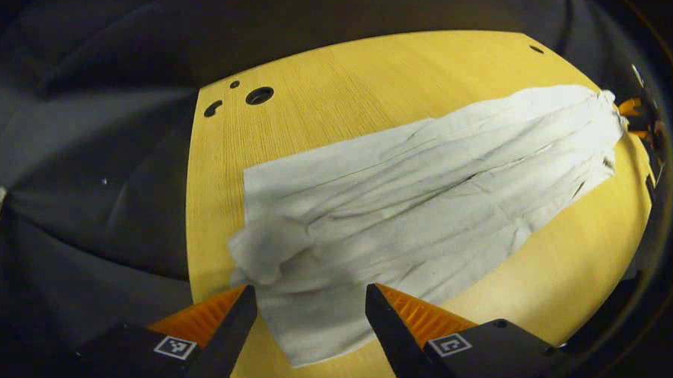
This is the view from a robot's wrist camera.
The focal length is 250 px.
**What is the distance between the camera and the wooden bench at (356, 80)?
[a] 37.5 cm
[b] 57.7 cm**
[a]

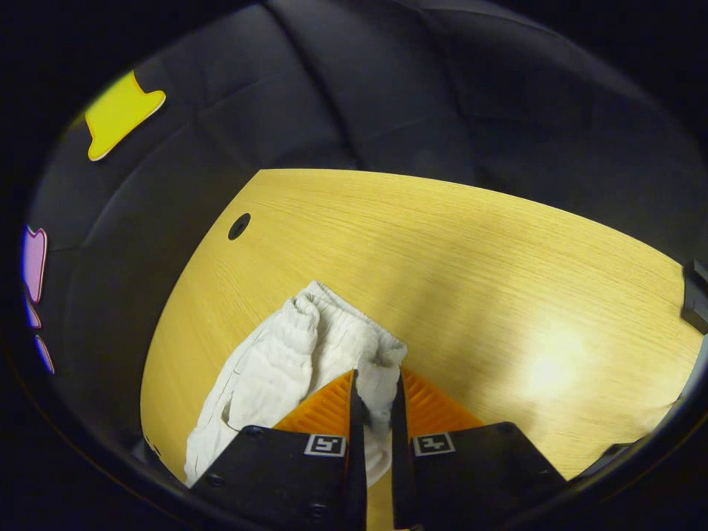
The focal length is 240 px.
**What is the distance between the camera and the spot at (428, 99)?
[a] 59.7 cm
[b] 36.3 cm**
[b]

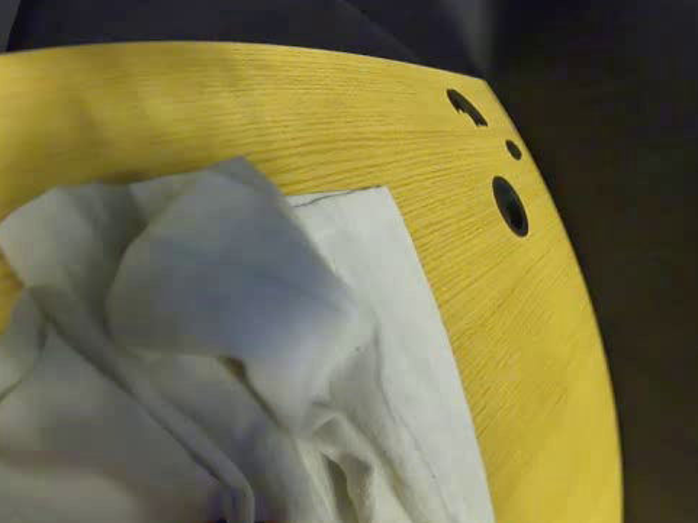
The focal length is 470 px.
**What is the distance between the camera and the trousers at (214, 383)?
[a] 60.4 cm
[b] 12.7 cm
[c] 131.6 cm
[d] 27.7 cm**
[b]

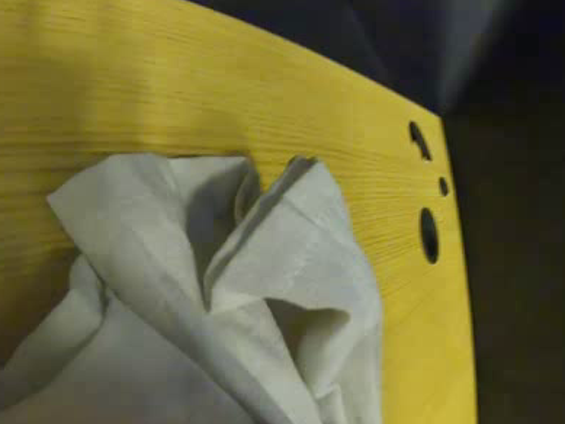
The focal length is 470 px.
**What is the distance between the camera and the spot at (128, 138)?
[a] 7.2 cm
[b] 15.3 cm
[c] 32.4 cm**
[b]

